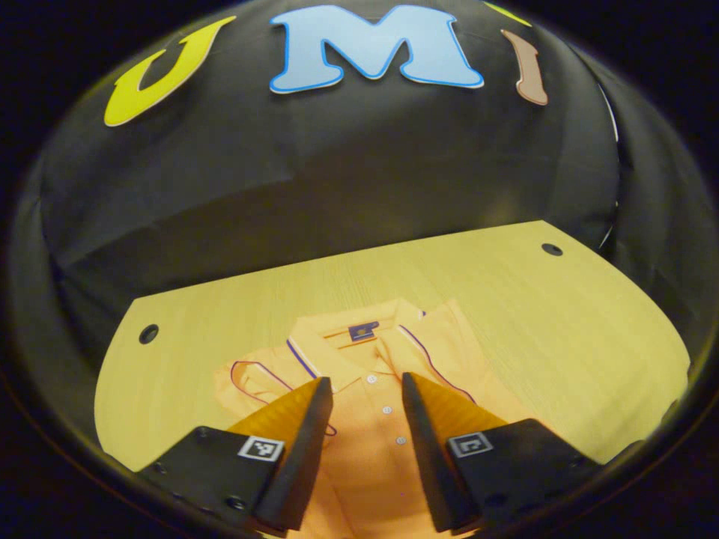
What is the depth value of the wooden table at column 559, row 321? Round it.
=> 27 cm
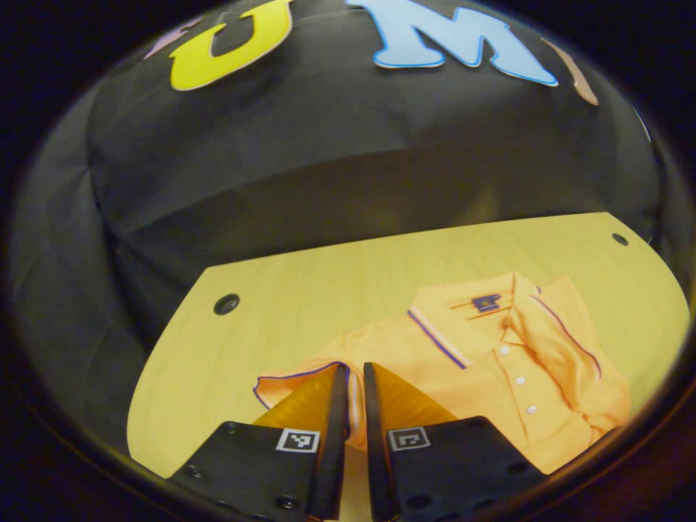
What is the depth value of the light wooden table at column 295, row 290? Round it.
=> 37 cm
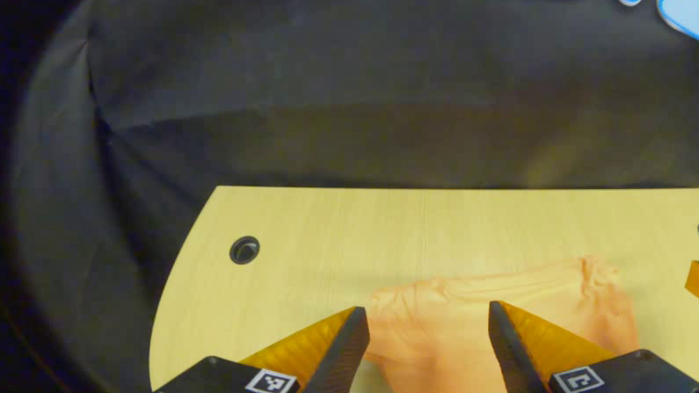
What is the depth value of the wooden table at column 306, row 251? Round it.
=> 43 cm
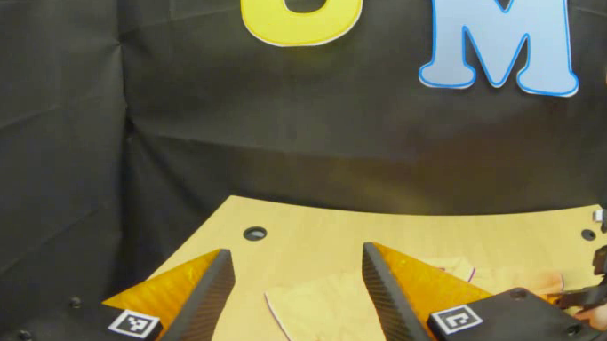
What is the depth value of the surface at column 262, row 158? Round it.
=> 76 cm
